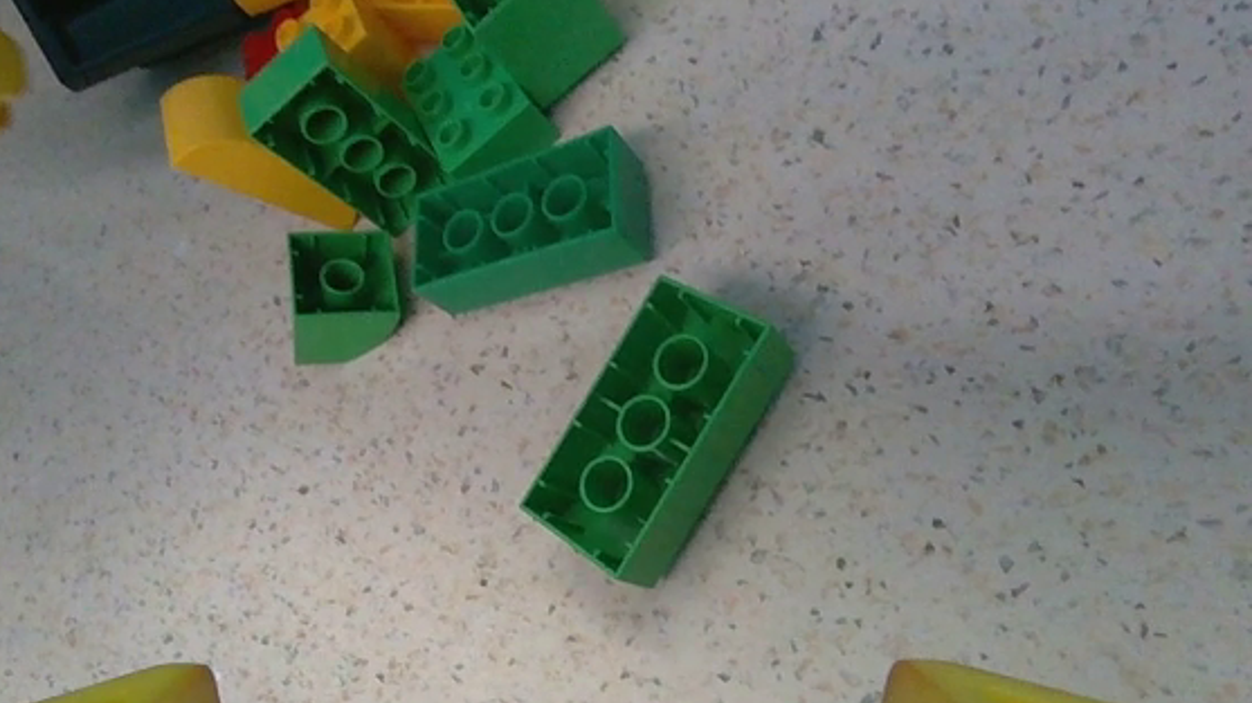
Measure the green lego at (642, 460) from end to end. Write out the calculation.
True span ≈ 6.4 cm
Edge pixels: (585, 555), (733, 311)
Span in pixels = sqrt((733 - 585)^2 + (555 - 311)^2) = 285 px
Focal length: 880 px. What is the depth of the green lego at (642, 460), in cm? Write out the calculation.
Distance from the camera = focal length * true span / span in pixels = 880 * 6.4 / 285 = 19.8 cm
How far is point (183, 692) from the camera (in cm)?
8.4
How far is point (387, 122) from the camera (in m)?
0.262
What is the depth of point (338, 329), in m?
0.266
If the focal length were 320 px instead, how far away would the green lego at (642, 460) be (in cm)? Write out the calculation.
Distance from the camera = focal length * true span / span in pixels = 320 * 6.4 / 285 = 7.2 cm
